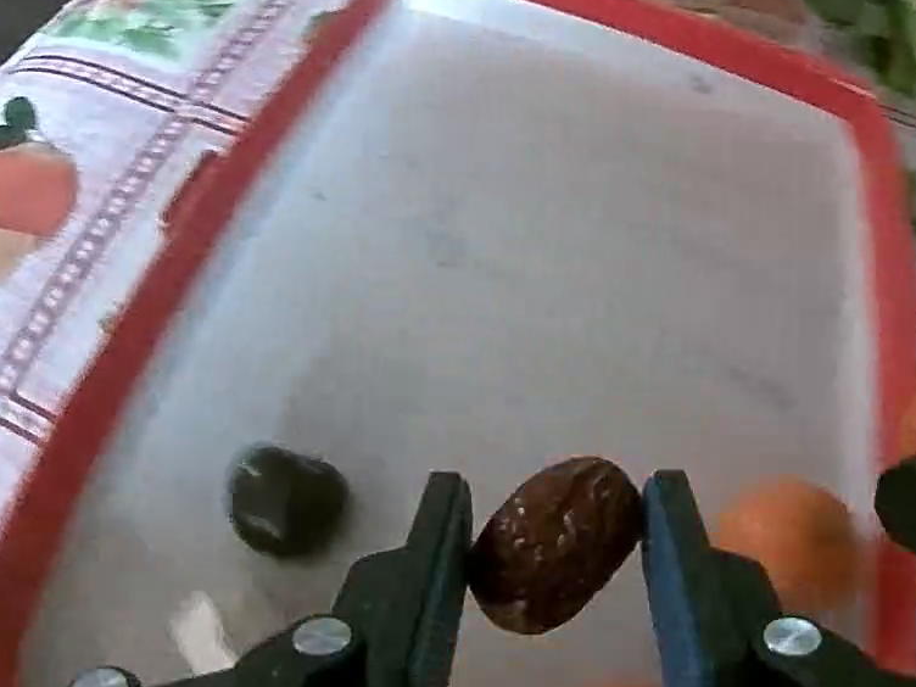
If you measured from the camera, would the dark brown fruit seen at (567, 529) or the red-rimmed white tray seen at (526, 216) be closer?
The dark brown fruit, I think.
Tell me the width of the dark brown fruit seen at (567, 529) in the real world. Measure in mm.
About 20 mm across.
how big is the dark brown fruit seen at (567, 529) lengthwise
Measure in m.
Roughly 0.031 m.
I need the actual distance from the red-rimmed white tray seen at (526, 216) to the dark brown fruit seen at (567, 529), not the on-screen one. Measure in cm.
About 13.7 cm.
